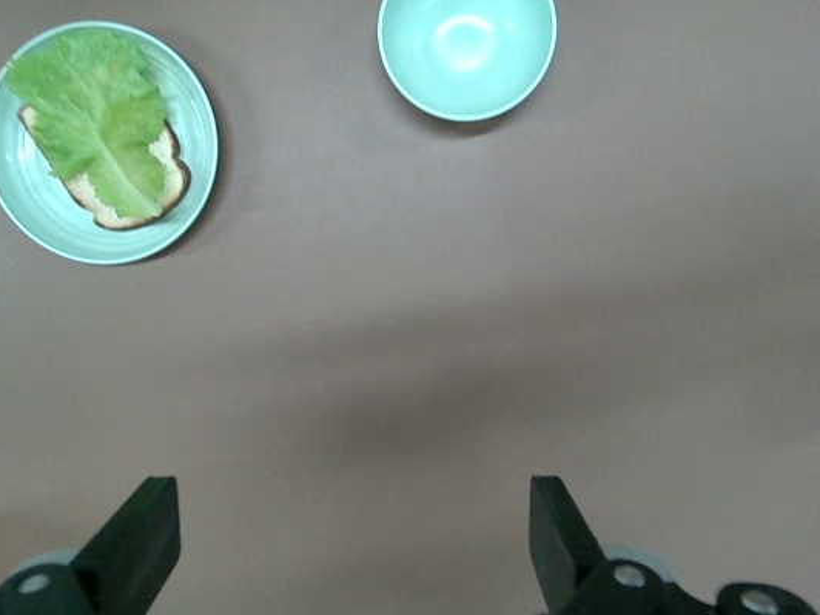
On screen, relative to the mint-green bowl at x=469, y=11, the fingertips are lower.
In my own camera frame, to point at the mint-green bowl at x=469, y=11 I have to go up.
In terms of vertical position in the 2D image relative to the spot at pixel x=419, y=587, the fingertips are further up.
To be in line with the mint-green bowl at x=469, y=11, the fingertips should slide 7 cm right.
